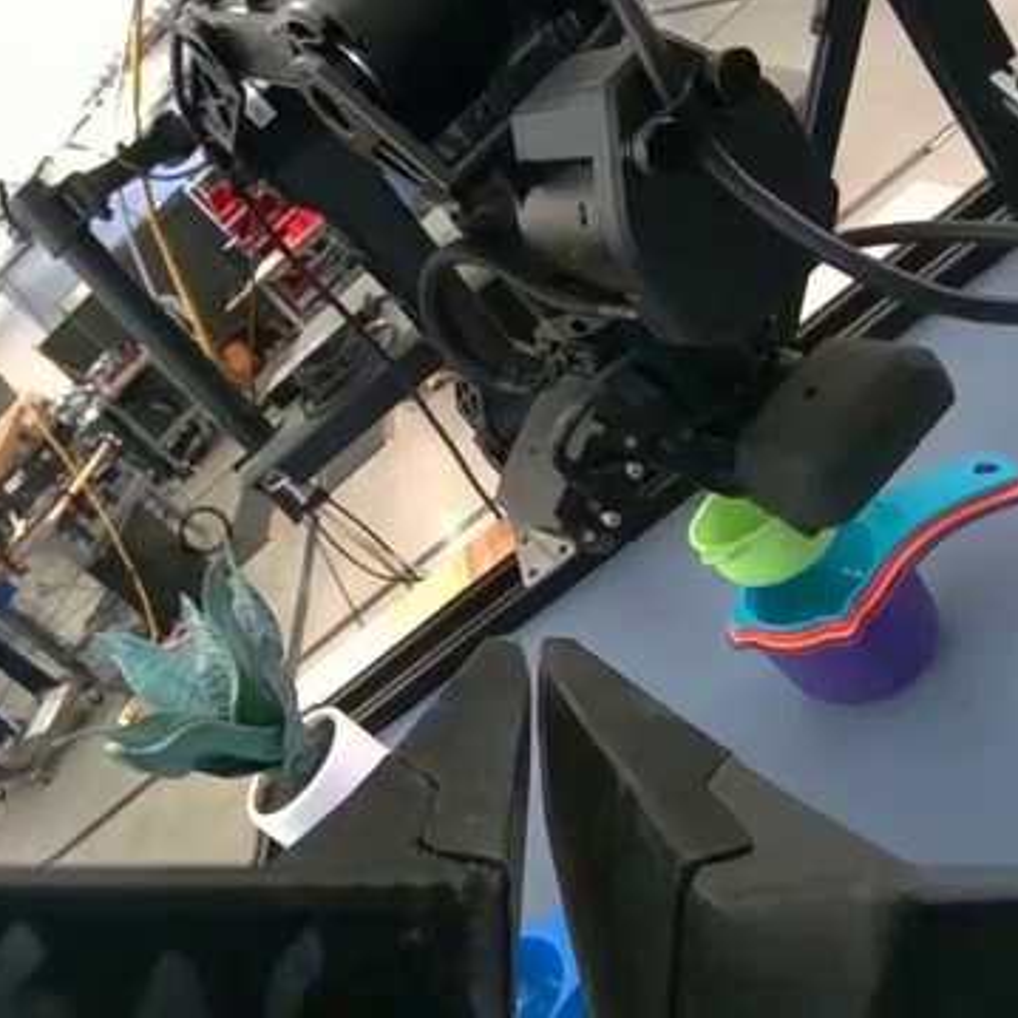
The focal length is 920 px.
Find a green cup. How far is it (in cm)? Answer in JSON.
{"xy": [758, 551], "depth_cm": 40.1}
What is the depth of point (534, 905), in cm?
50.0
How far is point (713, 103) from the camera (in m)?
0.23
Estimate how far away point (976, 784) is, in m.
0.37
